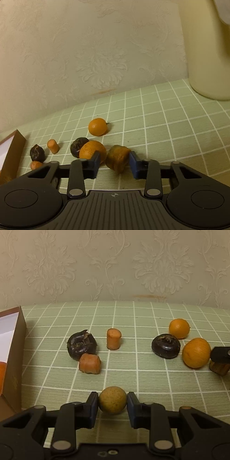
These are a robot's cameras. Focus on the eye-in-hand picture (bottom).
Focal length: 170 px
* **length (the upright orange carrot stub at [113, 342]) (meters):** 0.030
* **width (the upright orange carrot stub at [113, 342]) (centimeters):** 1.9
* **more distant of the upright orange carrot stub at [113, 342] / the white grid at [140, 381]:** upright orange carrot stub
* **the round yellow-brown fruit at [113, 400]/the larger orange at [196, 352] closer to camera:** round yellow-brown fruit
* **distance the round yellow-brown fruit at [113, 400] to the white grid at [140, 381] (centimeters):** 6.9
